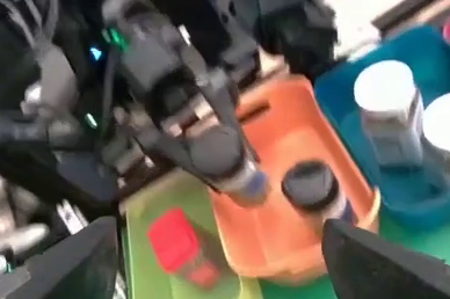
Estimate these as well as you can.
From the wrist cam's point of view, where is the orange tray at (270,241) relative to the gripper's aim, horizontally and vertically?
right by 8.3 centimeters; down by 16.7 centimeters

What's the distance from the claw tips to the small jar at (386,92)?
27.1 centimeters

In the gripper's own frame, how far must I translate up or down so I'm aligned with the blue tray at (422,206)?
down by 7.8 centimeters

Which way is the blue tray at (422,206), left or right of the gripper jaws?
right

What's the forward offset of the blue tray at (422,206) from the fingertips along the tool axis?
17.7 centimeters

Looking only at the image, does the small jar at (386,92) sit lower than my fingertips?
no

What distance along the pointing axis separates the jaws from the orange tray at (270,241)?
27.0 centimeters

